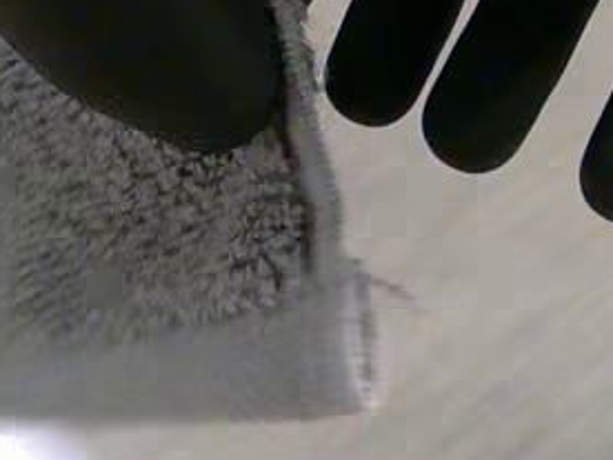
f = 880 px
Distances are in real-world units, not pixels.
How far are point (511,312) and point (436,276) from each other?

about 0.055 m

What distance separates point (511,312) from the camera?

about 0.566 m

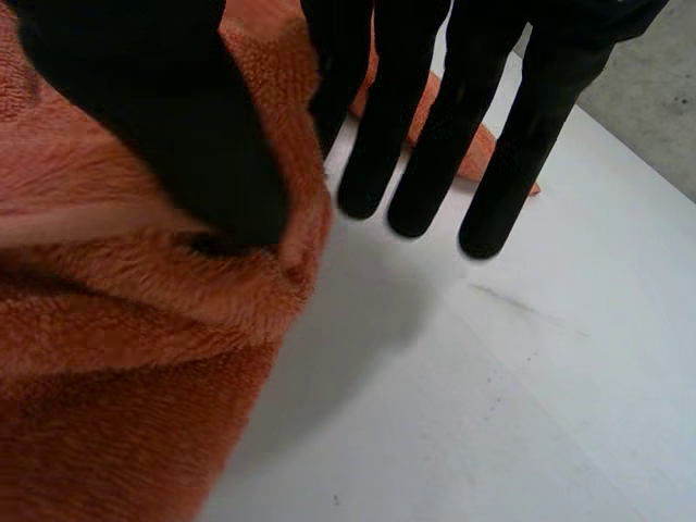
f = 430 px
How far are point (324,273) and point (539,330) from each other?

about 0.118 m

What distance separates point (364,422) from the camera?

about 0.144 m

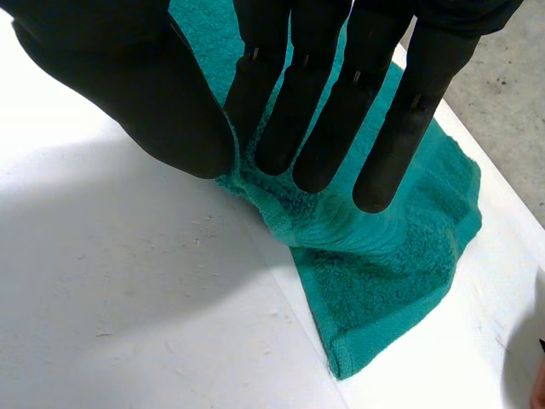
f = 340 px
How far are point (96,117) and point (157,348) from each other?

about 0.096 m

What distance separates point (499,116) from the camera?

about 0.527 m

